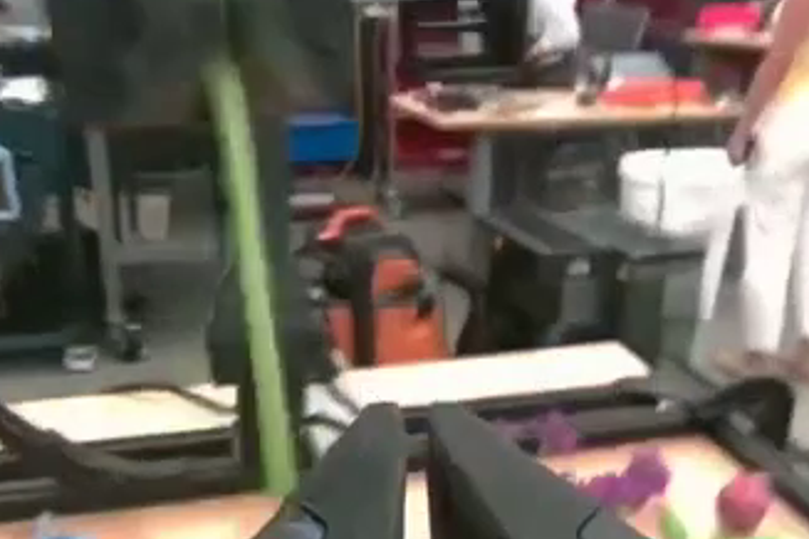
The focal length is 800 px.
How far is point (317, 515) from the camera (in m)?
0.07
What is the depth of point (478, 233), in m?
2.54
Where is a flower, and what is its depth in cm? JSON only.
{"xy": [748, 490], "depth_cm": 55.1}
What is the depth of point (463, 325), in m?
2.48
